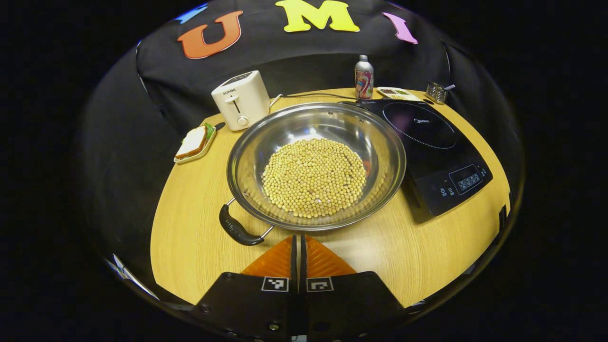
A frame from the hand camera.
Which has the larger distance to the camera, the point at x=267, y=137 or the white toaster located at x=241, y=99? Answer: It's the white toaster located at x=241, y=99.
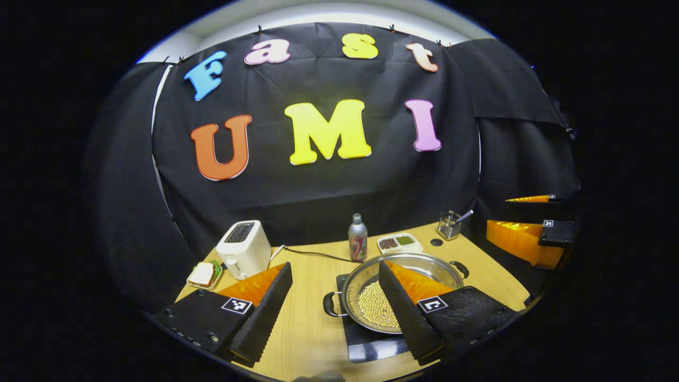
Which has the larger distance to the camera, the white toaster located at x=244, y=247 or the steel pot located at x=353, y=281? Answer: It's the white toaster.
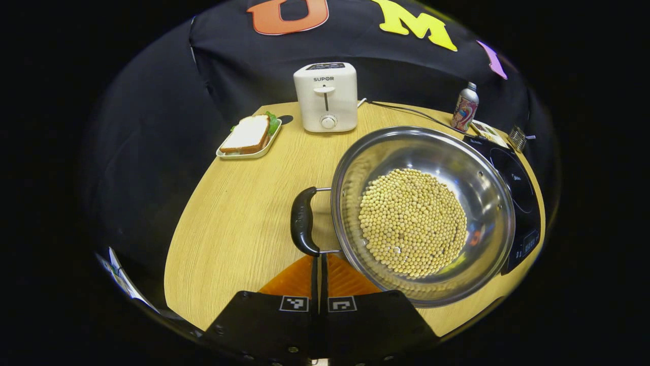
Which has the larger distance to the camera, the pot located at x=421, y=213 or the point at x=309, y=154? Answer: It's the point at x=309, y=154.
